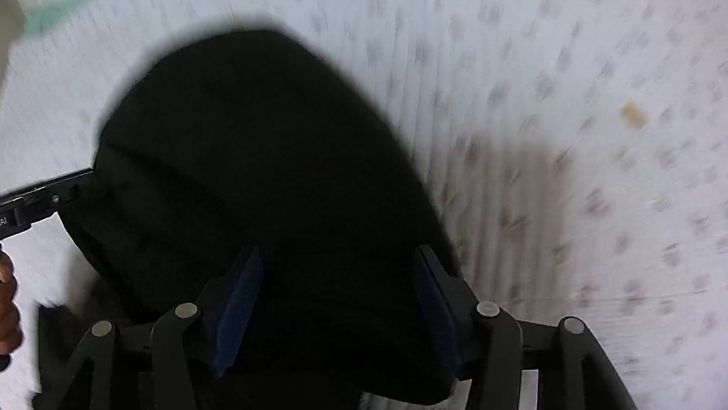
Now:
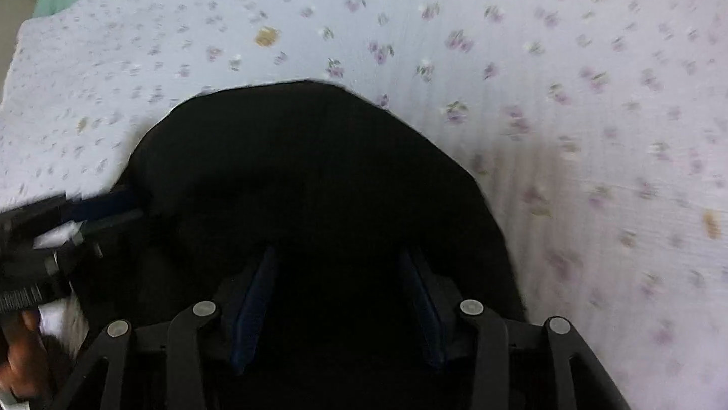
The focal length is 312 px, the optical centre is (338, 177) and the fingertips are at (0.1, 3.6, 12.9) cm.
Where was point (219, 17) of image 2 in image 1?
[199, 23]
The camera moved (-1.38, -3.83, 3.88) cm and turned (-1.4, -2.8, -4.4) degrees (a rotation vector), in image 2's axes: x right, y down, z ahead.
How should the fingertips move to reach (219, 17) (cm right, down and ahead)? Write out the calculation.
In image 1: (199, 23)
Lens distortion: too large to triangulate
Depth by eye ≈ 24.0 cm
Right of the camera ≈ -10.7 cm
Down from the camera ≈ -14.4 cm
From the fingertips = (right, down, depth) - fingertips = (-10.7, -14.4, 24.0) - (0.1, 3.6, 12.9) = (-10.8, -18.0, 11.1) cm
Between the fingers? no
